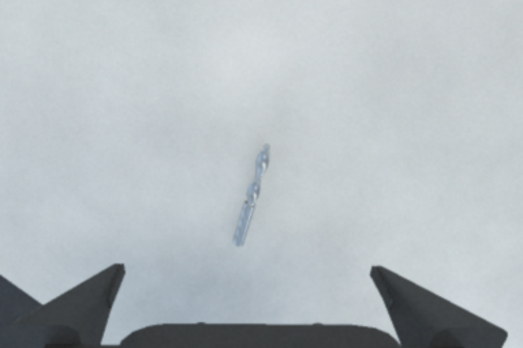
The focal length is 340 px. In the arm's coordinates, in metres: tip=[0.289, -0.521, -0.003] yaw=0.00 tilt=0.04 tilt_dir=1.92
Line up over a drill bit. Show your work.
Drill bit: at (251, 197)
Where the gripper would land: (243, 198)
Error right in the image ≈ 0.005 m
Error up in the image ≈ 0.004 m
Image right, in the arm's axes = (cos(yaw), sin(yaw)) = (cos(0.00), sin(0.00)) = (1.000, 0.000)
Image up, in the arm's axes = (-sin(yaw), cos(yaw)) = (0.000, 1.000)
Move = error right × image right + error up × image up = 0.005 × (1.000, 0.000) + 0.004 × (0.000, 1.000) = (0.005, 0.004) m
Goal = tip + move = (0.289, -0.521) + (0.005, 0.004) = (0.294, -0.517) m
Distance to move = √(0.005² + 0.004²) = 0.006 m
Lined up before moving (within 0.02 m)? 0.006 < 0.02, so yes
